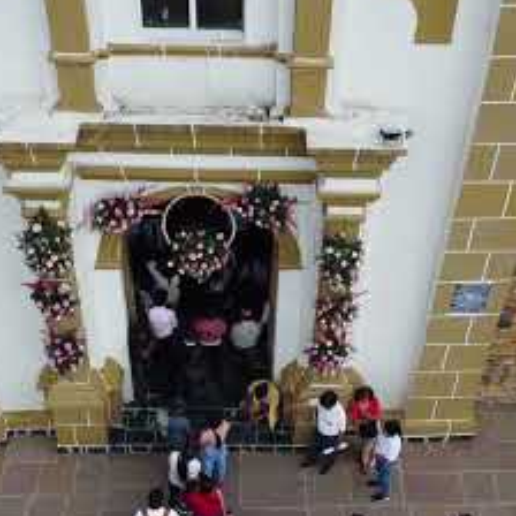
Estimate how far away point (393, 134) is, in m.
8.734
